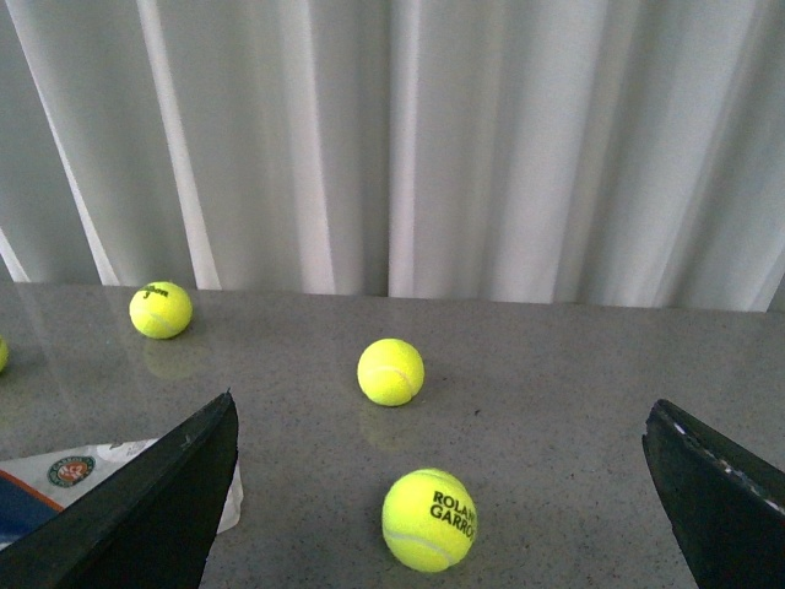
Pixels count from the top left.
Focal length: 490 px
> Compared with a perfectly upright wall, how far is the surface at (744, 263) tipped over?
7 deg
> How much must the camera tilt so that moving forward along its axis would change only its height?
61 deg
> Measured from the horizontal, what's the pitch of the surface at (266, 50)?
84 deg
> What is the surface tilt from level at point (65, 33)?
87 deg
